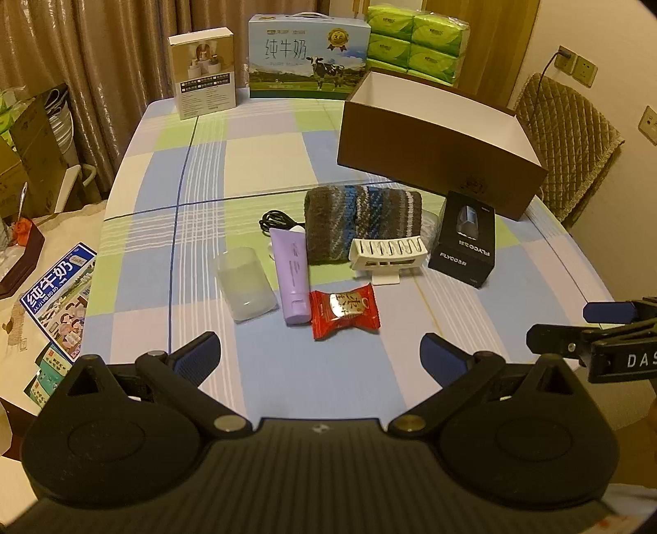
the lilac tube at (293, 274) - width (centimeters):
3.3
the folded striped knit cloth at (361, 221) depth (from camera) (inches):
13.8
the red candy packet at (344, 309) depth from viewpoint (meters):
0.300
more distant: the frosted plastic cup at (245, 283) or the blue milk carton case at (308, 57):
blue milk carton case
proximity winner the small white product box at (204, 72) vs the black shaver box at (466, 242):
black shaver box
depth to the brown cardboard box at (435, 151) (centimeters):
42.3
